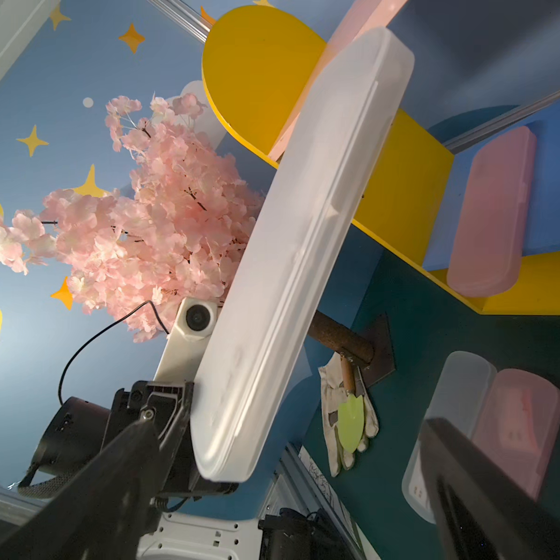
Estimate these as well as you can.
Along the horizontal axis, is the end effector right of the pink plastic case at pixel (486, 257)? No
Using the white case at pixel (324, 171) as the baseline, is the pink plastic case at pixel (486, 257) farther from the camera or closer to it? Farther
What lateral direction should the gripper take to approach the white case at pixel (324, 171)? Right
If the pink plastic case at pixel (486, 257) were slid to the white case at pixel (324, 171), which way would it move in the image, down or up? Up
